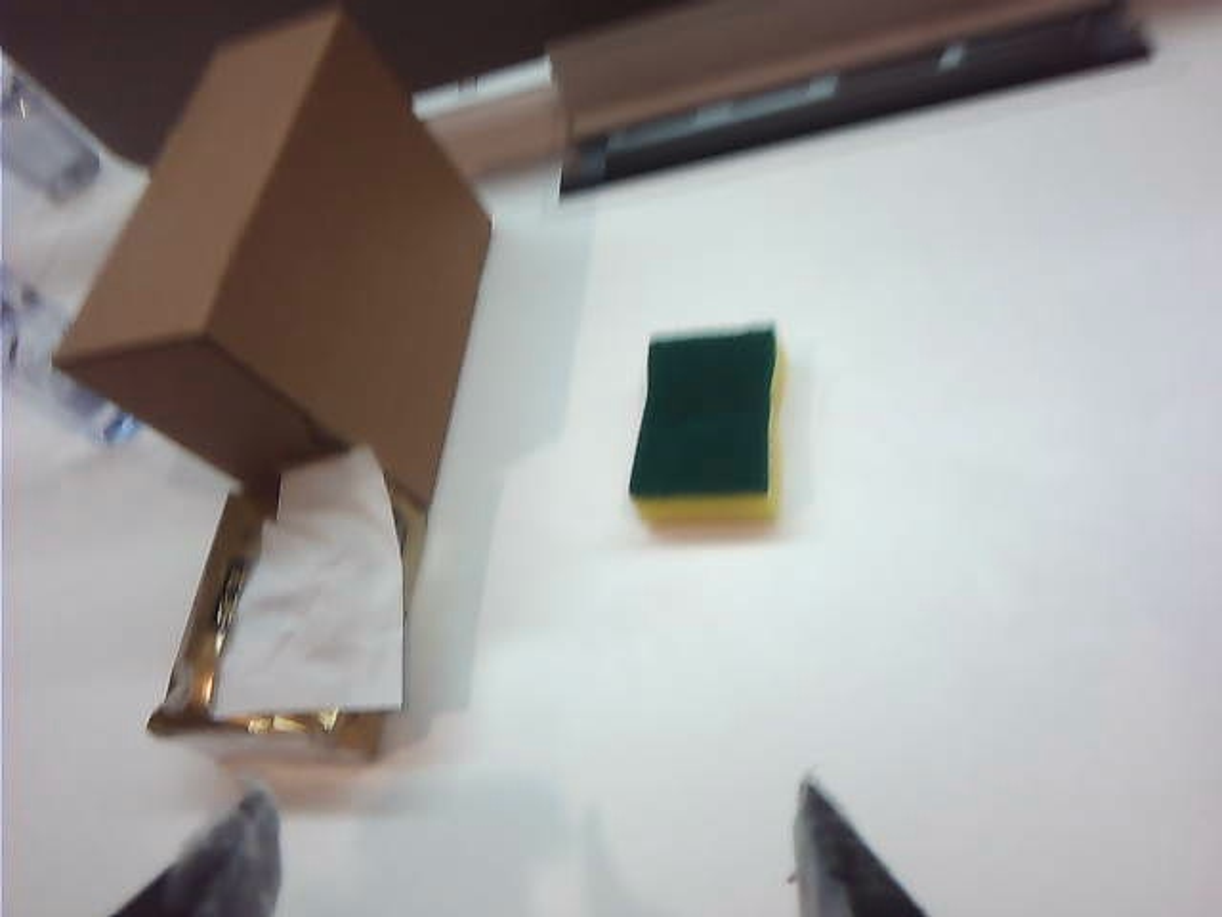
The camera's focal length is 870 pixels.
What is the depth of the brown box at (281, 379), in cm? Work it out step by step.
True size ≈ 19.5 cm
Opposite edges: (69, 333), (448, 416)
Size in the image = √((448 - 69)² + (416 - 333)²) = 388 px
Depth = focal length × true size / size in the image = 870 × 19.5 / 388 = 43.7 cm
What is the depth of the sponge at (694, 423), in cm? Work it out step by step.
True size ≈ 6.9 cm
Opposite edges: (641, 422), (775, 425)
Size in the image = √((775 - 641)² + (425 - 422)²) = 134 px
Depth = focal length × true size / size in the image = 870 × 6.9 / 134 = 44.8 cm
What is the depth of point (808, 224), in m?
0.524
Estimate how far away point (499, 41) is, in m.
0.660
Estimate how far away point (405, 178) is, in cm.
51.4
